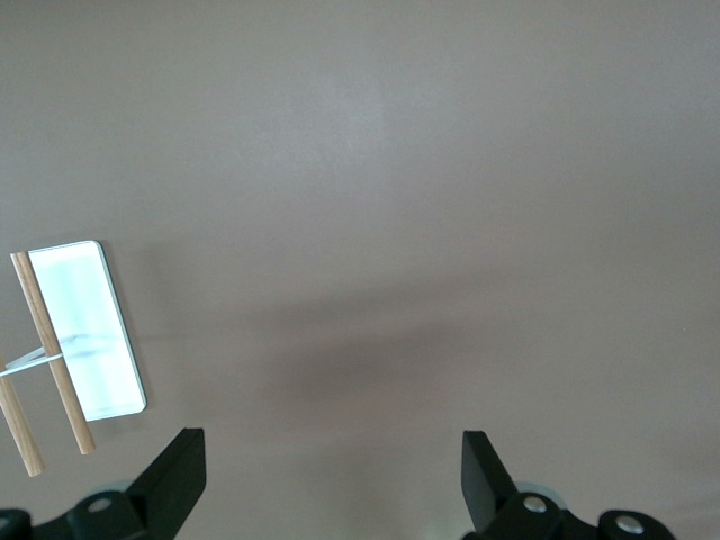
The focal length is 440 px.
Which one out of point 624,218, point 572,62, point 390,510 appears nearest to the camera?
point 572,62

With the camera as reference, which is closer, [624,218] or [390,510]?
[624,218]

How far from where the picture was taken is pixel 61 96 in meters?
0.521

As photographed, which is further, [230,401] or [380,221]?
[230,401]

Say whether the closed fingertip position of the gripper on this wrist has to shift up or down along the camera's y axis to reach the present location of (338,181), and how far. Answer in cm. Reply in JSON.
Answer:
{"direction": "up", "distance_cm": 17.9}

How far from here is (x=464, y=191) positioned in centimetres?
55.2

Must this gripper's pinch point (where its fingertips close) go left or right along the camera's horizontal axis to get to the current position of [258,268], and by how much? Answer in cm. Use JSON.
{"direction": "left", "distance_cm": 12.6}

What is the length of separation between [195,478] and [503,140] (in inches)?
20.32

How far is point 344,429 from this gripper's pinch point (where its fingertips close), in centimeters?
47.5

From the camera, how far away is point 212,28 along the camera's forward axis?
51.0 cm

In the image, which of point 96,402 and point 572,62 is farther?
point 96,402

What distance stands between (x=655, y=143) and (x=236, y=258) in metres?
0.551

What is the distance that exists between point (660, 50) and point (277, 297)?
564mm

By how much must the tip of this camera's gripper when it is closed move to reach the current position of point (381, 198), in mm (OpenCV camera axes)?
(34, -159, 388)

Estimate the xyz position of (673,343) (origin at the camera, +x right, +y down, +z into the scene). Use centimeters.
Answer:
(42.8, 9.5, 59.7)

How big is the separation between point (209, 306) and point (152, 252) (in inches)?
3.94

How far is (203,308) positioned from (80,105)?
0.287 meters

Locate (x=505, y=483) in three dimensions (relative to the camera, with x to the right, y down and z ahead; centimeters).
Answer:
(3.8, 5.6, 11.6)

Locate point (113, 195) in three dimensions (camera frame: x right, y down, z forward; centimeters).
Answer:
(-31.5, -10.0, 54.5)

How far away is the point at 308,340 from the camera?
586mm

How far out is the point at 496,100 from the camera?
1.744ft

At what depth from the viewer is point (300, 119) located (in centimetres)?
53.2

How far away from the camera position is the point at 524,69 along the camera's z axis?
525mm

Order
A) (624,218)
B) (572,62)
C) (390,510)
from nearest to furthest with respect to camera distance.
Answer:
(572,62)
(624,218)
(390,510)

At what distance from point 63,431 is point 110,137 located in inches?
16.10

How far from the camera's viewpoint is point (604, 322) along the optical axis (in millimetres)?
589

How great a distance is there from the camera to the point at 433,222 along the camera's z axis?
0.559 m
